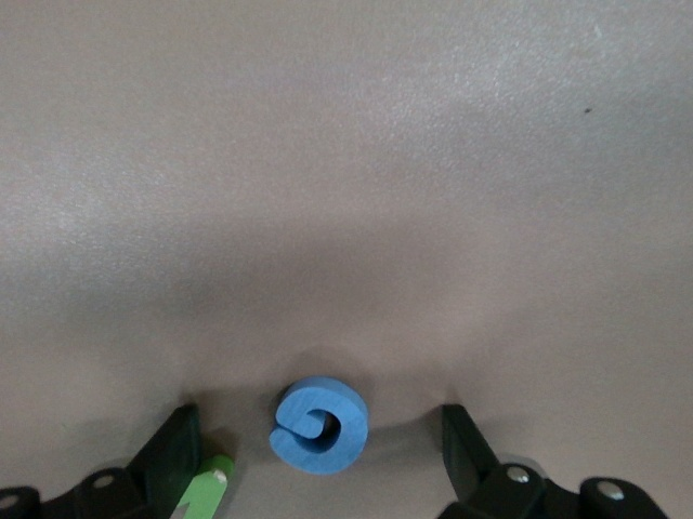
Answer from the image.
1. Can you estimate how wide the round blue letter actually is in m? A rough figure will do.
0.03 m
